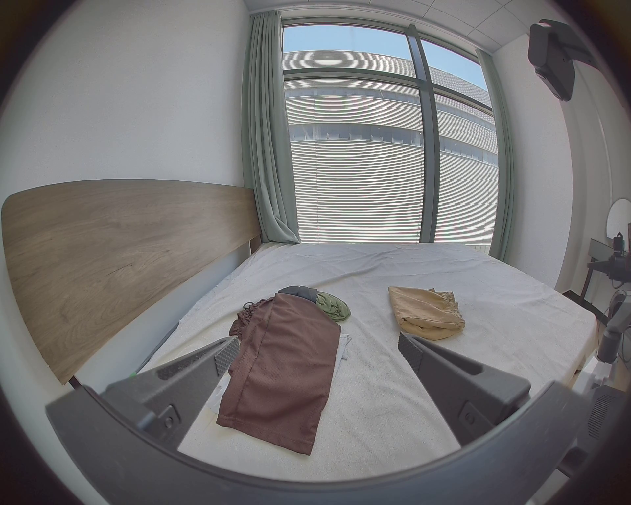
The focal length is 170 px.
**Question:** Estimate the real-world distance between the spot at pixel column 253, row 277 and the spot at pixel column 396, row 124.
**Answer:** 178.3 cm

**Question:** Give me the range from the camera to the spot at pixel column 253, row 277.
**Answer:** 80.7 cm

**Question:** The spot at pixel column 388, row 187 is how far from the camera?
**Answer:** 144.4 cm

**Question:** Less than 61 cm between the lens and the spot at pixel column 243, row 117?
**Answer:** no

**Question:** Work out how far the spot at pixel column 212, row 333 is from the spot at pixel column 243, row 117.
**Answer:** 154.7 cm

